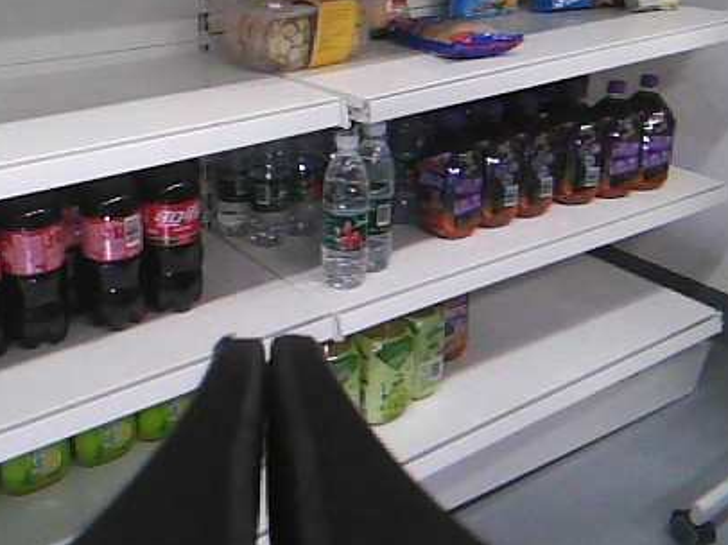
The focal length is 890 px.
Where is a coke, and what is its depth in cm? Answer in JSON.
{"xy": [171, 189], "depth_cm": 111.5}
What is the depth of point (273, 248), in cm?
135.9
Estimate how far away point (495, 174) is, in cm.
137.6
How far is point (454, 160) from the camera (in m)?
1.335
